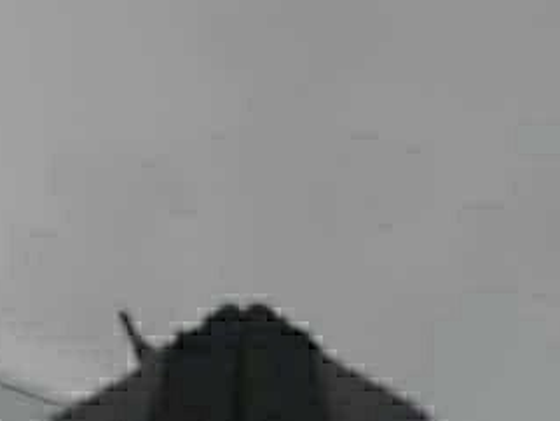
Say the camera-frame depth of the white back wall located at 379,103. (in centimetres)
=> 72.2 cm
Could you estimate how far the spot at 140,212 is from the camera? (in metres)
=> 0.861 m
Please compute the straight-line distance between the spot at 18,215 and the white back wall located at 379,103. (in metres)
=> 0.361 m
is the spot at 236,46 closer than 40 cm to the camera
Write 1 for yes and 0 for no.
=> 0
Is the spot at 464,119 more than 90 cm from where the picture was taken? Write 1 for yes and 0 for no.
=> 0
